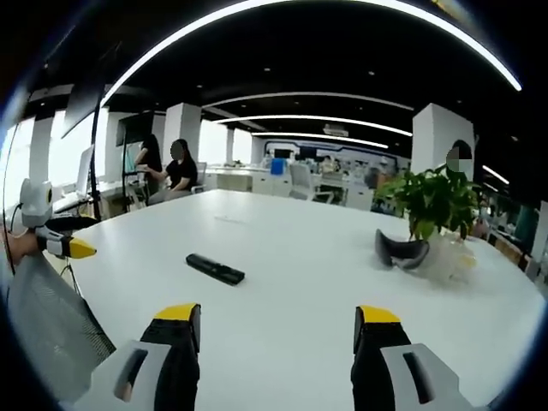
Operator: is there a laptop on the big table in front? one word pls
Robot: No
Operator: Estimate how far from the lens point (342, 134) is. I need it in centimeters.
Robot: about 495 centimeters
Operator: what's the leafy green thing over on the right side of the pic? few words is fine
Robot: a potted plant
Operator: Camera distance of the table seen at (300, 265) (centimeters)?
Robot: about 41 centimeters
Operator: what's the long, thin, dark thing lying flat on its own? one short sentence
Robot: It looks like a black remote.
